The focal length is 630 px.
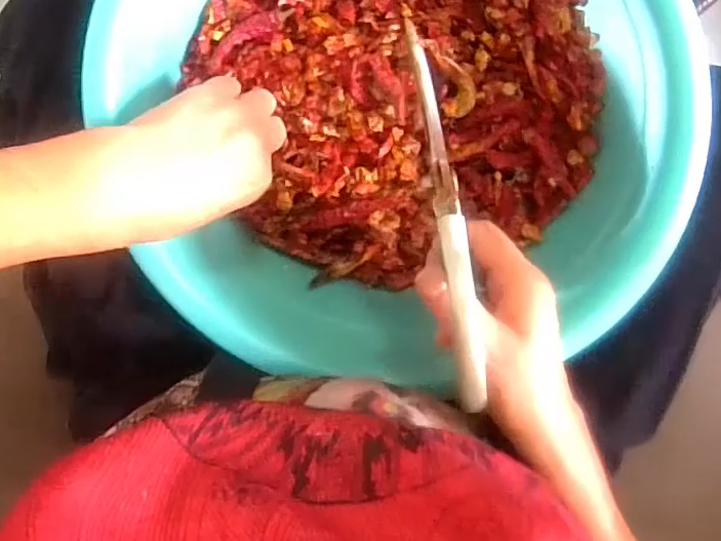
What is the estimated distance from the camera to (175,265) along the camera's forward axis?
373mm

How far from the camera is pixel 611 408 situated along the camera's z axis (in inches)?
17.05

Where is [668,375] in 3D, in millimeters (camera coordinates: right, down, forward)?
(236, 72, 431)

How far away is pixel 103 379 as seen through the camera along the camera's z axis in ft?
1.435

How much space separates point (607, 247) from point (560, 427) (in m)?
0.134

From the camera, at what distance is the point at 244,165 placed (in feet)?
1.107

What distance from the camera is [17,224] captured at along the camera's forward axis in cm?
25.1

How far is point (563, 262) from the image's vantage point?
43.1 cm

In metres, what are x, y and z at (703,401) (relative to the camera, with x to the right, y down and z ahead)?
(0.321, 0.109, 0.509)

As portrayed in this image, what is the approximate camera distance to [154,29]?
0.339m

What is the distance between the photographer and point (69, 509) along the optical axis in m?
0.222

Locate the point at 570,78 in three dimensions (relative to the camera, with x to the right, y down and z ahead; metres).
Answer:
(0.151, -0.135, 0.414)

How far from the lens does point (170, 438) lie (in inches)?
11.33
